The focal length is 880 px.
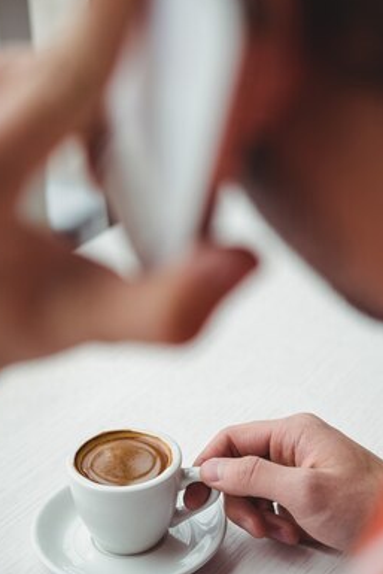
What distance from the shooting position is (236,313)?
1066mm

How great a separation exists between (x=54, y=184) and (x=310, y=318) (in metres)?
0.55

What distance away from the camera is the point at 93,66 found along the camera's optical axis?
0.31 meters

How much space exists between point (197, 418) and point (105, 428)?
88 mm

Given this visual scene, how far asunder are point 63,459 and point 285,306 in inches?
16.2

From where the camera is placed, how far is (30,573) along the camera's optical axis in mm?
645

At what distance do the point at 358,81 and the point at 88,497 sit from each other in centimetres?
41

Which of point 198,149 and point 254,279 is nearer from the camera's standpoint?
point 198,149

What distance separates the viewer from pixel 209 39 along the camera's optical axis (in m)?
0.29

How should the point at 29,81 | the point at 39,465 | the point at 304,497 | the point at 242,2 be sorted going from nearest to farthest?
the point at 242,2, the point at 29,81, the point at 304,497, the point at 39,465

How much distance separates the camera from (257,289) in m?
1.13

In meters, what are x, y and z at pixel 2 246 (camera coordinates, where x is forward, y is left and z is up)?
(0.34, 0.07, 0.02)

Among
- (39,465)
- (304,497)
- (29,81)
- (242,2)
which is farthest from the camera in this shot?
(39,465)

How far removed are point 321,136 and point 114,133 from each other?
0.09 metres

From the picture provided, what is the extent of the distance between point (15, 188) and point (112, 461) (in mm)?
376

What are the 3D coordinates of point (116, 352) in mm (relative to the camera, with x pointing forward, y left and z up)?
(973, 82, -73)

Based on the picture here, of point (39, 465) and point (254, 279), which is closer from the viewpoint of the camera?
point (254, 279)

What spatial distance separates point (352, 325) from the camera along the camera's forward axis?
3.36 feet

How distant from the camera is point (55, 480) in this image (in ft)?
2.46

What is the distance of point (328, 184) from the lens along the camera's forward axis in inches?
12.8

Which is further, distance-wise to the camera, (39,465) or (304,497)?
(39,465)

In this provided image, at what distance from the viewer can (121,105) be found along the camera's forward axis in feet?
1.11

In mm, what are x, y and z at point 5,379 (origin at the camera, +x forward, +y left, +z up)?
(935, 198, -98)
